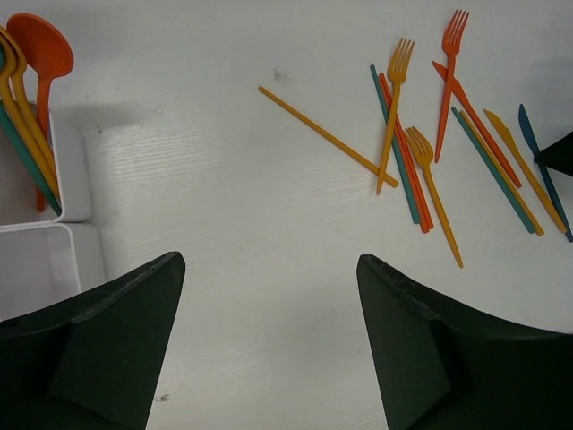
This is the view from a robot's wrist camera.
[request] If fog creeps into the image from the bottom edge, which of the lone orange stick near (x=327, y=134) or the orange spoon near (x=40, y=49) is swallowed first?
A: the lone orange stick B: the orange spoon
[reply] A: the lone orange stick
[request] When the orange spoon near (x=40, y=49) and the red fork near (x=448, y=81) are slid together sideways, which edge of the orange spoon near (x=40, y=49) makes contact, right or left?
A: left B: right
[reply] B: right
[request] To tow the red fork near (x=448, y=81) toward the nearer side edge of the picture, do you pull it left?
A: no B: yes
[reply] A: no
[request] If this shot were printed on clear film and looked at from the front, would the lone orange stick near (x=327, y=134) appear on the left or right of the orange spoon near (x=40, y=49)?
A: right B: left
[reply] A: right
